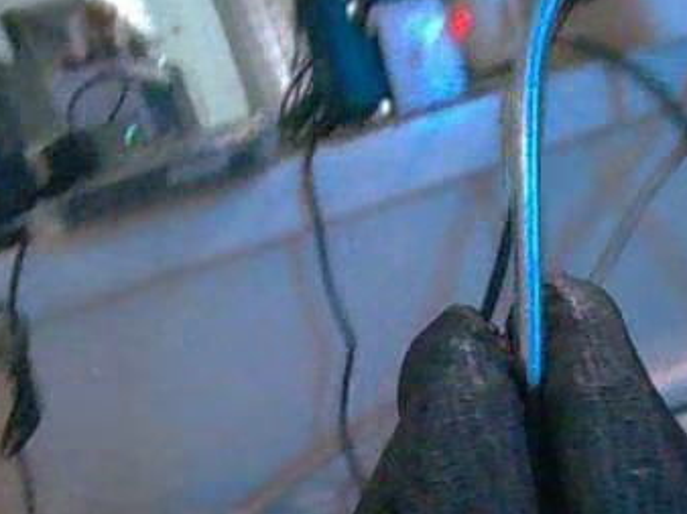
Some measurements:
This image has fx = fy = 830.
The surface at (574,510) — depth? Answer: 6 cm
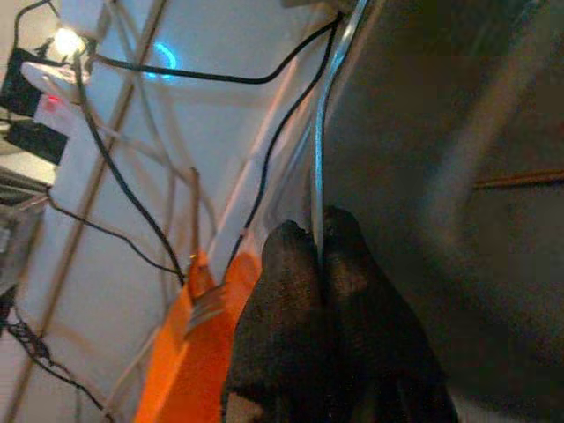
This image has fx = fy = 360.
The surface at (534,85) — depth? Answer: 35 cm
